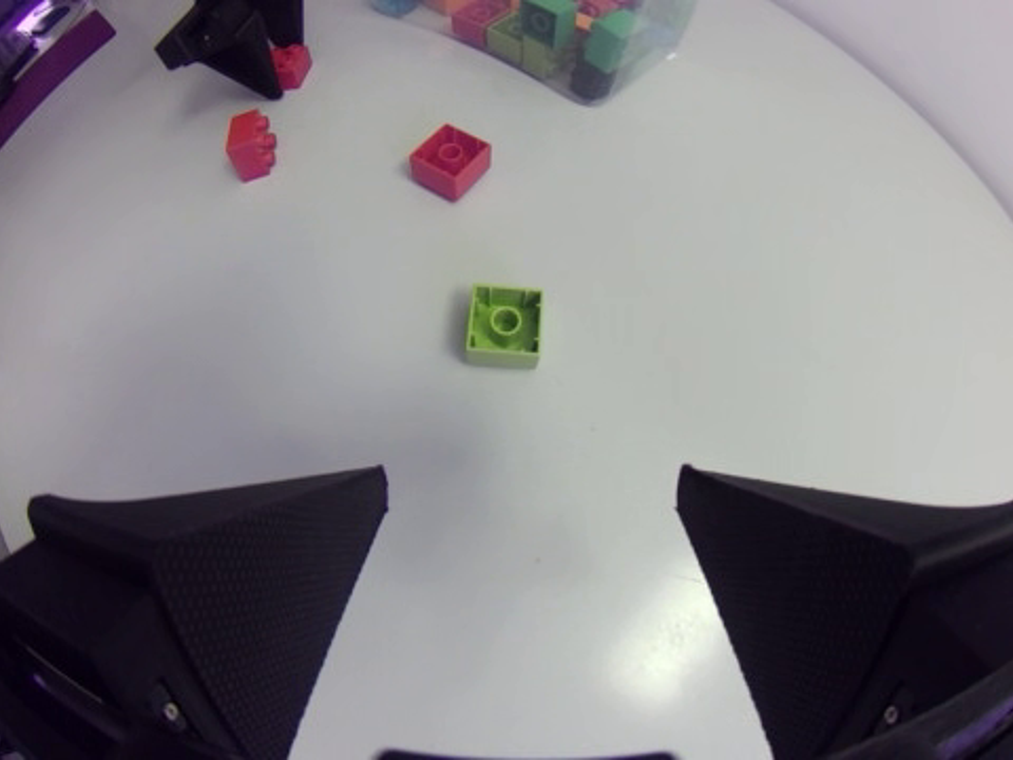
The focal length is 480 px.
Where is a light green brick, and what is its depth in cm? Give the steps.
Position in the image: (507, 307)
Edge pixels: (468, 324), (538, 329)
Size in pixels = √((538 - 468)² + (329 - 324)²) = 70 px
Actual size ≈ 3.2 cm
Depth = focal length · actual size / size in pixels = 480 · 3.2 / 70 = 21.9 cm
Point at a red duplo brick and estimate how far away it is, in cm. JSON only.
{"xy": [250, 146], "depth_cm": 22.1}
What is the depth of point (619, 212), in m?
0.260
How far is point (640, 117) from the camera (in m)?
0.291
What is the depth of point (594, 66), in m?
0.255
